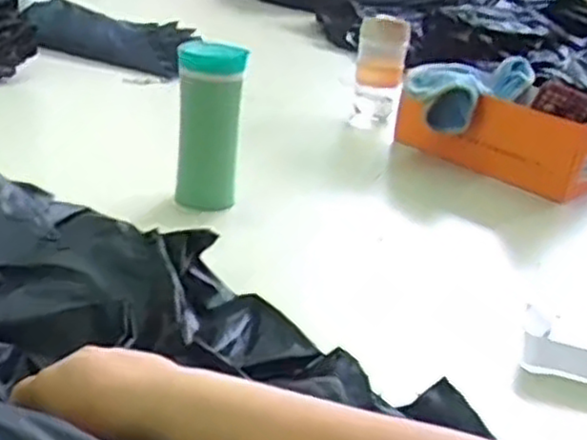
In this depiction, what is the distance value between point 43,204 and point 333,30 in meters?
1.381

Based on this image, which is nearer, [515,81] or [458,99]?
[458,99]

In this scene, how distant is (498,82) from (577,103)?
0.645 feet

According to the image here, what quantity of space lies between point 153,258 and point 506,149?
686mm

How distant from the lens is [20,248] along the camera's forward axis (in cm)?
66.9

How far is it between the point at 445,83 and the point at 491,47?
77.8cm

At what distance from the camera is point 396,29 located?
4.019 feet

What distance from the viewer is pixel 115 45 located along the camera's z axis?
1523mm

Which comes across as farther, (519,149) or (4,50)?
(4,50)

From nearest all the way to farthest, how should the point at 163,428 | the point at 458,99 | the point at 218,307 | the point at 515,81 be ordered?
the point at 163,428 → the point at 218,307 → the point at 458,99 → the point at 515,81

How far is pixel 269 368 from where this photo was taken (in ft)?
1.994

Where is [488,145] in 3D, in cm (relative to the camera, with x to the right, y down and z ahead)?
(29.9, -11.5, 114.6)

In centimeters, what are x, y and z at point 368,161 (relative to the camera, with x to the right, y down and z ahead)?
(11.2, -8.8, 112.3)

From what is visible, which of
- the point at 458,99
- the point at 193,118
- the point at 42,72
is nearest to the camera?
the point at 193,118

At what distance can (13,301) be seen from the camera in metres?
0.602

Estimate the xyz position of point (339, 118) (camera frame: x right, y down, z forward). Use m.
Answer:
(0.083, -0.182, 1.349)

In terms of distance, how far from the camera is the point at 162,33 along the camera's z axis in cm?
152.0

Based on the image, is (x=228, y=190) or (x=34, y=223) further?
(x=228, y=190)

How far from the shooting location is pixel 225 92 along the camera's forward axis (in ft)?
2.721

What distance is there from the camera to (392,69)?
129.2 centimetres

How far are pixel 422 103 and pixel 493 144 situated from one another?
0.127m

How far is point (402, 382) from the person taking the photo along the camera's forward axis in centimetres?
99.9
